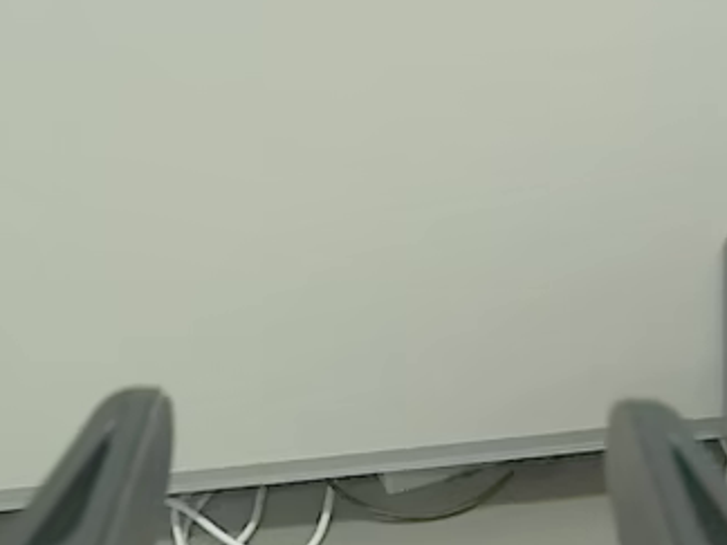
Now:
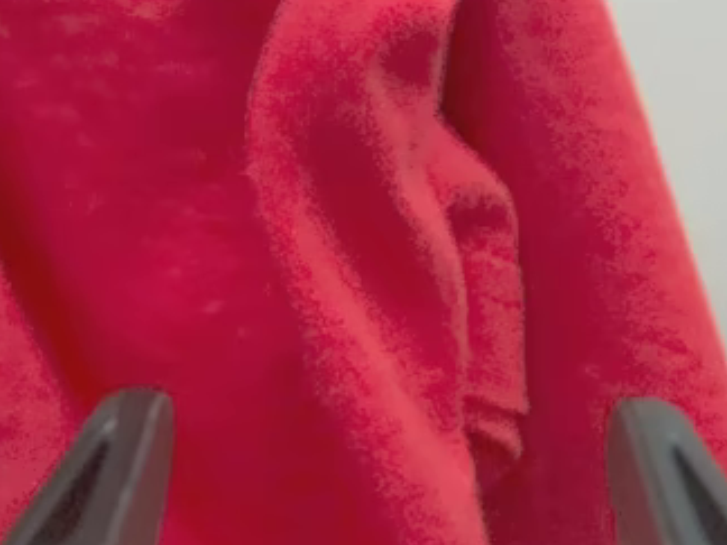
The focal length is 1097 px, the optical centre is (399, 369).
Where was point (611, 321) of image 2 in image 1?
moved
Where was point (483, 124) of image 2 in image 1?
moved
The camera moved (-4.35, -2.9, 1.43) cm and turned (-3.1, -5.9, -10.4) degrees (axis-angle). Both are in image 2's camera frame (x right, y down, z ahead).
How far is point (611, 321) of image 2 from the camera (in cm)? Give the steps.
Same point in image 1: it moved, so can't triangulate
Estimated depth ≈ 11.3 cm
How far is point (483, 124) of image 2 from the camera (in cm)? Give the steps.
Same point in image 1: it moved, so can't triangulate
Estimated depth ≈ 11.0 cm
